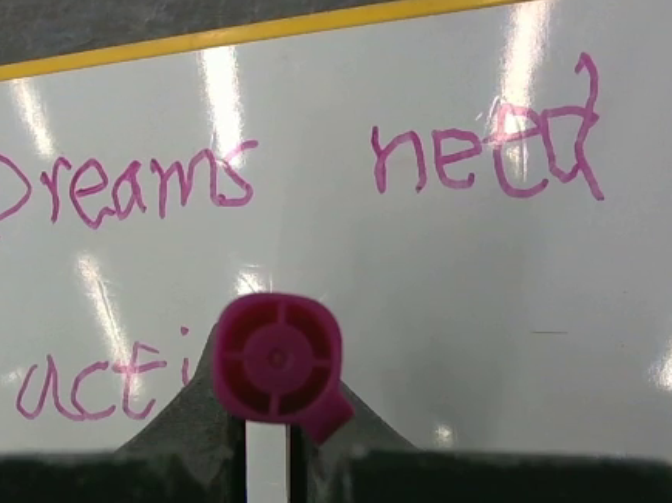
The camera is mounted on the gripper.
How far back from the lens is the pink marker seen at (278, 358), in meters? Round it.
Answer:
0.07 meters
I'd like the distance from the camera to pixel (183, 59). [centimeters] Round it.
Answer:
21 centimeters
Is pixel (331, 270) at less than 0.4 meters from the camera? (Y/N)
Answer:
Y
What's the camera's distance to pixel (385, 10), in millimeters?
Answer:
195 millimeters
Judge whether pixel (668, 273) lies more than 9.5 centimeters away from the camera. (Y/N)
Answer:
Y
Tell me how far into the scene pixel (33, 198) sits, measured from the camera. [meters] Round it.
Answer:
0.23 meters
